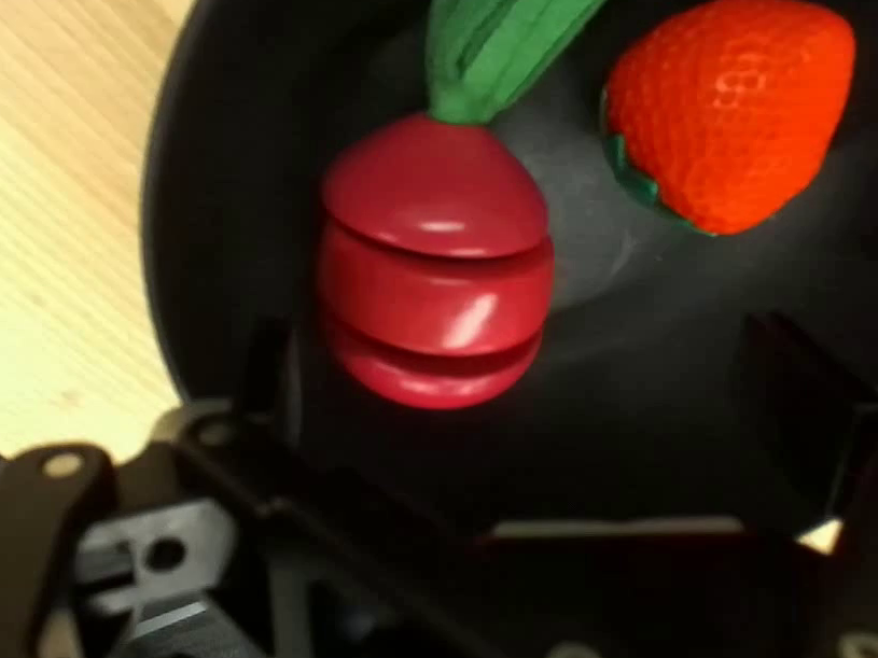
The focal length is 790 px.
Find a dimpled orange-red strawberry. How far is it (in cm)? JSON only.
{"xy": [727, 87], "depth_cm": 14.5}
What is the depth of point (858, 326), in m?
0.183
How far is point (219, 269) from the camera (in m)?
0.146
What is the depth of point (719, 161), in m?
0.150
